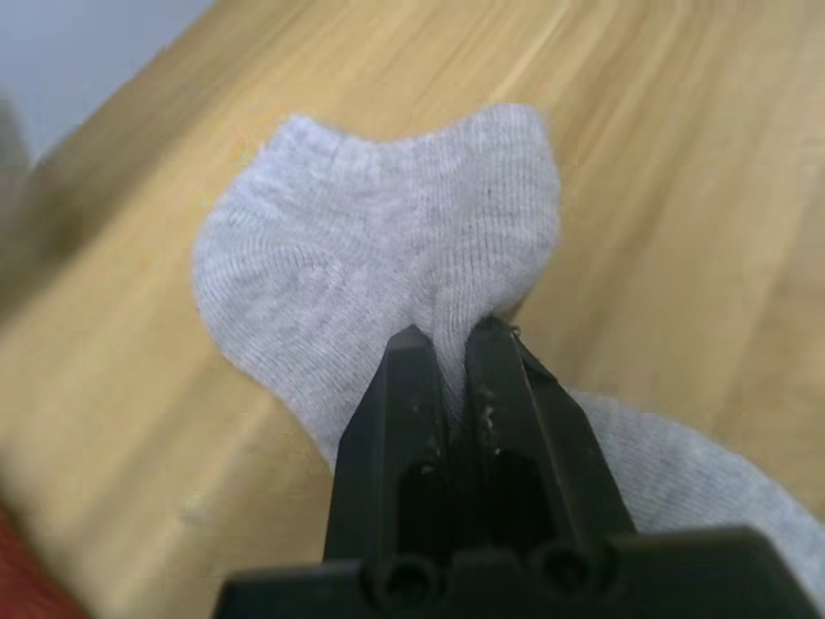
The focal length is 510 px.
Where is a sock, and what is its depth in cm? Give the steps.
Location: (348, 239)
Edge pixels: (266, 386), (512, 104)
Span in the image = √((512 - 266)² + (386 - 104)²) = 374 px
Actual span ≈ 8.5 cm
Distance = focal length · actual span / span in the image = 510 · 8.5 / 374 = 11.6 cm
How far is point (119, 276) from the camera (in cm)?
13.8
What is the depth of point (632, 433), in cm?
8.4
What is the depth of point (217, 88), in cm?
17.4
